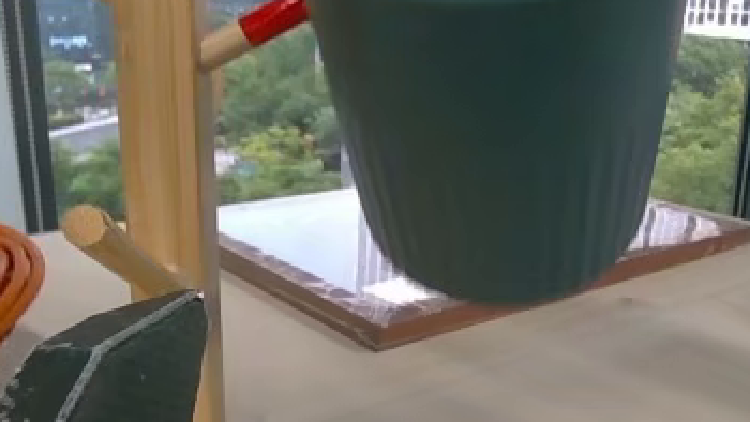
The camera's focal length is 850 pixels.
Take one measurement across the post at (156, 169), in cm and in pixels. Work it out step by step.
True size ≈ 2.3 cm
Opposite edges: (122, 172), (212, 166)
Size in the image = √((212 - 122)² + (172 - 166)²) = 90 px
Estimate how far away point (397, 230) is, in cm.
22.0
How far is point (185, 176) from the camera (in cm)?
20.8
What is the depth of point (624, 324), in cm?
52.5
